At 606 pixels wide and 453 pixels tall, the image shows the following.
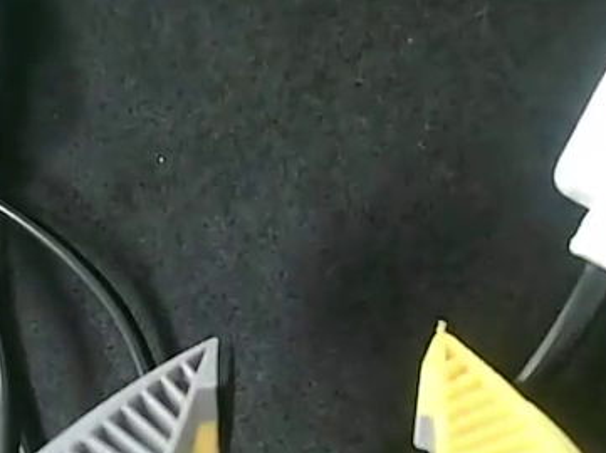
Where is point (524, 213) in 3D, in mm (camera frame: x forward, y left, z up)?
(131, -37, 2)

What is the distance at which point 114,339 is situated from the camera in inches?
6.04

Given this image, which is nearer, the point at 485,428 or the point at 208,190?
the point at 485,428

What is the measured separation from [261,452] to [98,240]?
5.4 cm

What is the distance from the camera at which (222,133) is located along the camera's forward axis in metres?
0.147

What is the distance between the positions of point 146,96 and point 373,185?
0.049 metres

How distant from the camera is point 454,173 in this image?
13.4cm

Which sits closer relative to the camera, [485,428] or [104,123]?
[485,428]

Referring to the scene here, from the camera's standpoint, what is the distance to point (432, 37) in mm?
135

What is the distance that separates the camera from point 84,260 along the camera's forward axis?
15.4cm

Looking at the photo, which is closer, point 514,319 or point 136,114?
point 514,319

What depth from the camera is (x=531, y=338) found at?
0.130 m

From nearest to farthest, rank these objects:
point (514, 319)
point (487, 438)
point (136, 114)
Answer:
point (487, 438) < point (514, 319) < point (136, 114)

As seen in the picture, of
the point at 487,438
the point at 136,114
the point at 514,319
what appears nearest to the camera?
the point at 487,438

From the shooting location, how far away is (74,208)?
0.156 metres

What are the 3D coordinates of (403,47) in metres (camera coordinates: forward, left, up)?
(0.137, -0.018, 0.031)

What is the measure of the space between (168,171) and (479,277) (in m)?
0.063

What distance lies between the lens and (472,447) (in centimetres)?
10.9

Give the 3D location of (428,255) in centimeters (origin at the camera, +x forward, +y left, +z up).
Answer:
(13.5, -2.2, -0.5)

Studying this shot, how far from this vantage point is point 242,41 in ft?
0.478

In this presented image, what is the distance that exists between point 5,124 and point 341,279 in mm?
80
